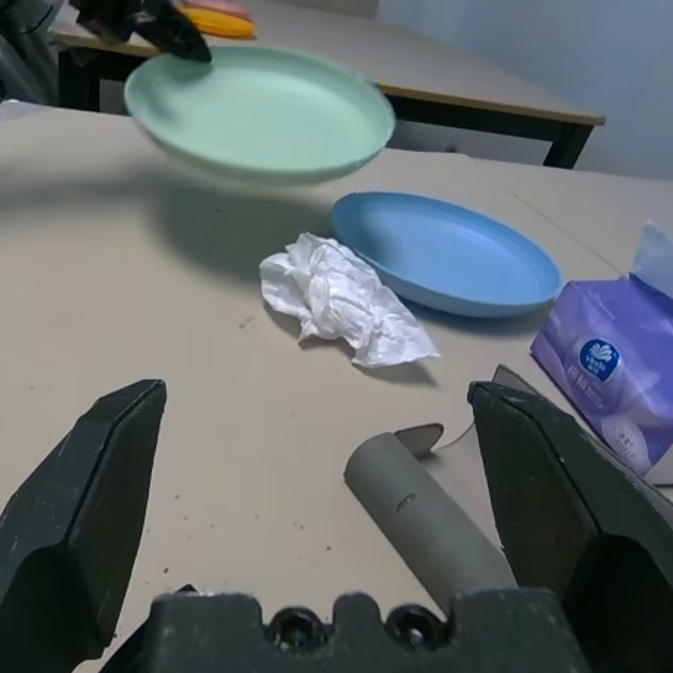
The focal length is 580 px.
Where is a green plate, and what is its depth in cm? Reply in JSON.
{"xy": [264, 116], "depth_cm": 43.0}
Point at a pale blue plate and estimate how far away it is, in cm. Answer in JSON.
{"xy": [445, 256], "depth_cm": 48.2}
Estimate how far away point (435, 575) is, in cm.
22.0
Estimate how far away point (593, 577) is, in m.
0.078
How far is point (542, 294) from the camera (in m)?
0.437
